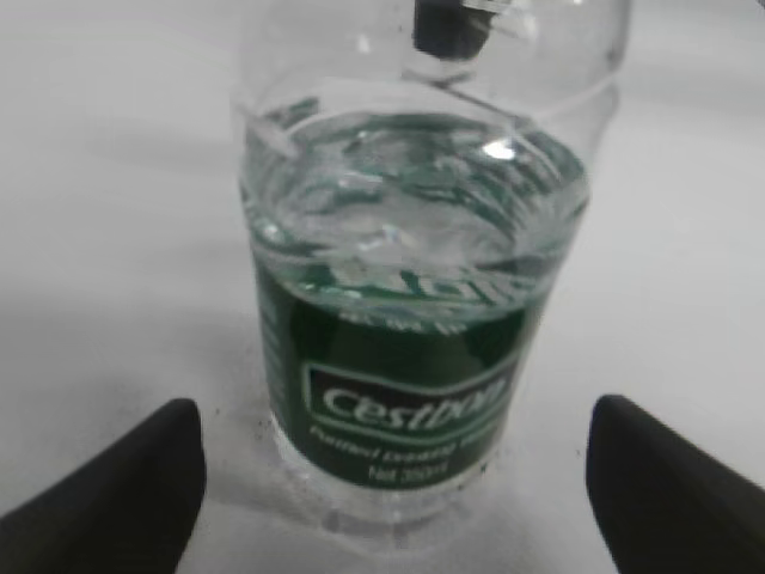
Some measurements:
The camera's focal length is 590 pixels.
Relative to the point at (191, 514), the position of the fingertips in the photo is higher.
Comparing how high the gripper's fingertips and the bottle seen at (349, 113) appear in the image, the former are lower.
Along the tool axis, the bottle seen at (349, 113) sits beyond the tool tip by 0.21 m.
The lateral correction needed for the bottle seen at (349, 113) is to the left.
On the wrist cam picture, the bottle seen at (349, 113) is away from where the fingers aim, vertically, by 0.04 m up.
